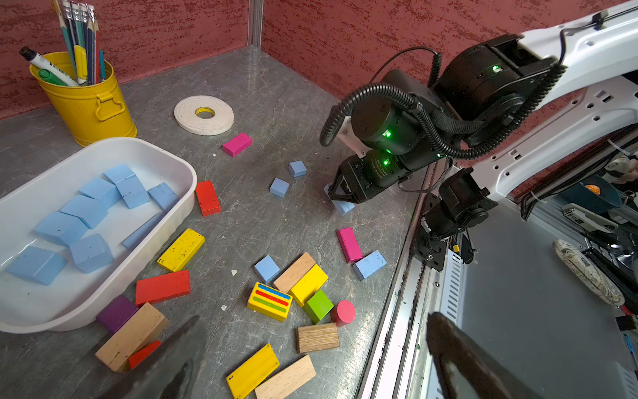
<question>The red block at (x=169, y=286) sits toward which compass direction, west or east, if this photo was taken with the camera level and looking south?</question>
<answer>East.</answer>
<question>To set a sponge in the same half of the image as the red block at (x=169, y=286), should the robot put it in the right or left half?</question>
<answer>Left.</answer>
